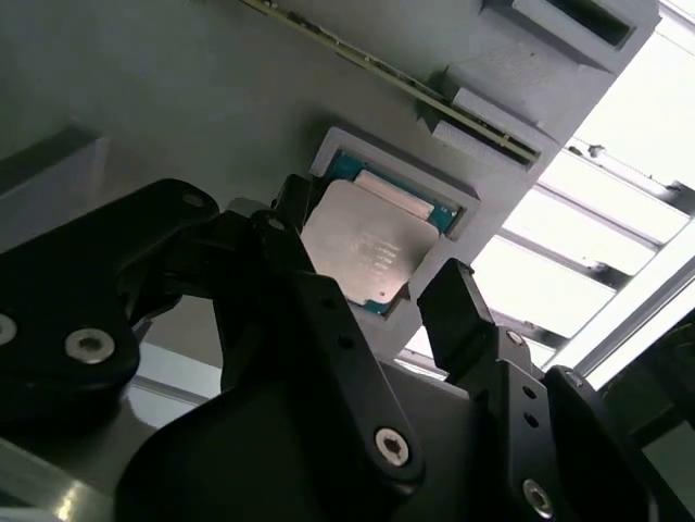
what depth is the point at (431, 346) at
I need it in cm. 13.2 cm
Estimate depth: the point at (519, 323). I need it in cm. 19.8 cm
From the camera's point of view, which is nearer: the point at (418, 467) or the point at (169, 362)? The point at (418, 467)
